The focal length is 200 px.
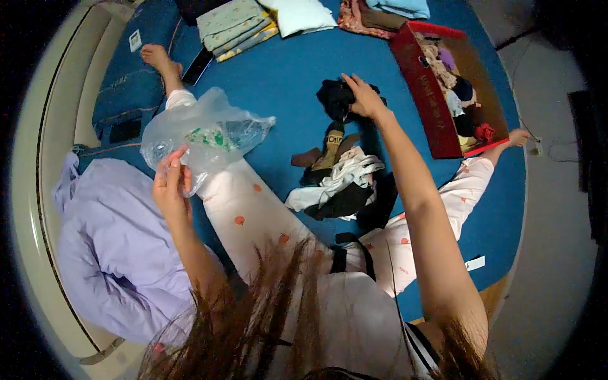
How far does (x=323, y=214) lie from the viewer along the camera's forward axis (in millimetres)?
498

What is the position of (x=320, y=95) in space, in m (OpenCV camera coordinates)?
(0.037, -0.266, 0.484)

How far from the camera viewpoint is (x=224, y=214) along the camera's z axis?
0.41 meters

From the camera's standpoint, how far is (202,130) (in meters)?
0.43

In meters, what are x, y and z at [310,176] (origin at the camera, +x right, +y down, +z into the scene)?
(0.009, -0.044, 0.504)

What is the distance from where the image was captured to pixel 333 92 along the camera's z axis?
0.47 m

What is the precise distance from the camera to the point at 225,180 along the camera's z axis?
1.324ft

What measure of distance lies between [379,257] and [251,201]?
1.149ft

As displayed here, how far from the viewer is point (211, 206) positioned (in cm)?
40.7

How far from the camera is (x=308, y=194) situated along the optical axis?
50.8 cm

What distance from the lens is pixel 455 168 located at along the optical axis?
1.642 ft

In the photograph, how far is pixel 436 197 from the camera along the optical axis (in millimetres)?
278

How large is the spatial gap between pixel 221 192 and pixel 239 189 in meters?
0.04

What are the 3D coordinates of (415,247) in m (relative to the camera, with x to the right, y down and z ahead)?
(0.170, 0.085, 0.265)
